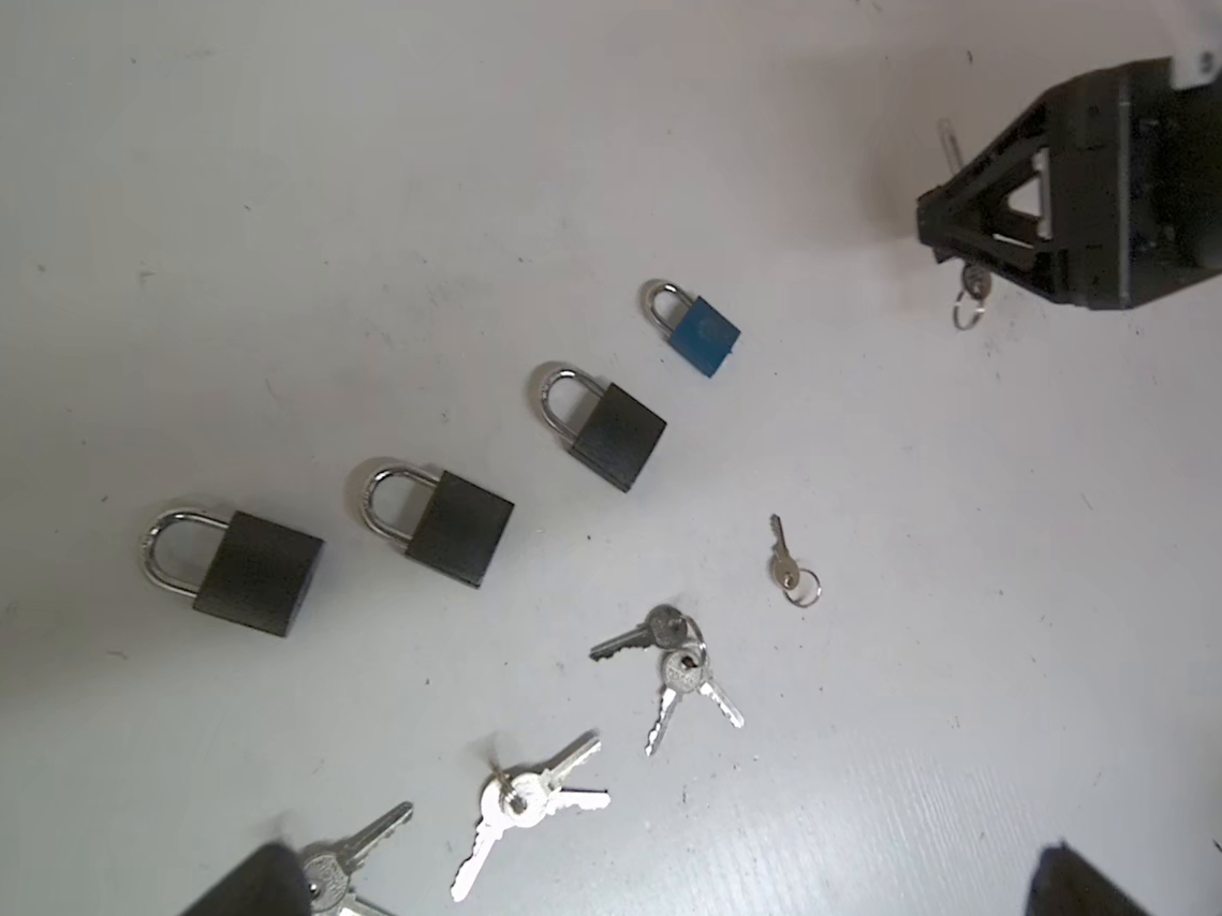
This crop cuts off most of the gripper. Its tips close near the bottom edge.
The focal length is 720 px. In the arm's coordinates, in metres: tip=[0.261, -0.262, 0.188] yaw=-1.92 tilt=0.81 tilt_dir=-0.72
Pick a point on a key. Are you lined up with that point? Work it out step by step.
Key: pixel (662, 631)
Where the gripper would land, going straight down: (486, 773)
Offset right in the image: about 0.064 m
Offset up in the image: about 0.048 m
Image right, in the arm's axes = (cos(yaw), sin(yaw)) = (cos(-1.92), sin(-1.92)) = (-0.342, -0.940)
Image up, in the arm's axes = (-sin(yaw), cos(yaw)) = (0.940, -0.342)
Move = offset right * image right + offset up * image up = 0.064 * (-0.342, -0.940) + 0.048 * (0.940, -0.342) = (0.023, -0.077) m
Target = tip + move = (0.261, -0.262) + (0.023, -0.077) = (0.284, -0.339) m
Length of the move = sqrt(0.023^2 + (-0.077)^2) = 0.080 m
Lined up (within 0.02 m)? 0.080 >= 0.02, so no
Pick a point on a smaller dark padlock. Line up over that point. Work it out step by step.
Smaller dark padlock: pixel (612, 443)
Where the gripper would land, going straight down: (486, 773)
Offset right in the image: about 0.040 m
Offset up in the image: about 0.113 m
Image right, in the arm's axes = (cos(yaw), sin(yaw)) = (cos(-1.92), sin(-1.92)) = (-0.342, -0.940)
Image up, in the arm's axes = (-sin(yaw), cos(yaw)) = (0.940, -0.342)
Move = offset right * image right + offset up * image up = 0.040 * (-0.342, -0.940) + 0.113 * (0.940, -0.342) = (0.093, -0.076) m
Target = tip + move = (0.261, -0.262) + (0.093, -0.076) = (0.354, -0.338) m
Length of the move = sqrt(0.093^2 + (-0.076)^2) = 0.120 m
Already lined up (within 0.02 m)? 0.120 >= 0.02, so no
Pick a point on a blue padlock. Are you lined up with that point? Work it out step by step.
Blue padlock: pixel (705, 336)
Where the gripper would land, going straight down: (486, 773)
Offset right in the image: about 0.079 m
Offset up in the image: about 0.162 m
Image right, in the arm's axes = (cos(yaw), sin(yaw)) = (cos(-1.92), sin(-1.92)) = (-0.342, -0.940)
Image up, in the arm's axes = (-sin(yaw), cos(yaw)) = (0.940, -0.342)
Move = offset right * image right + offset up * image up = 0.079 * (-0.342, -0.940) + 0.162 * (0.940, -0.342) = (0.125, -0.130) m
Target = tip + move = (0.261, -0.262) + (0.125, -0.130) = (0.386, -0.392) m
Length of the move = sqrt(0.125^2 + (-0.130)^2) = 0.180 m
Lined up (within 0.02 m)? 0.180 >= 0.02, so no
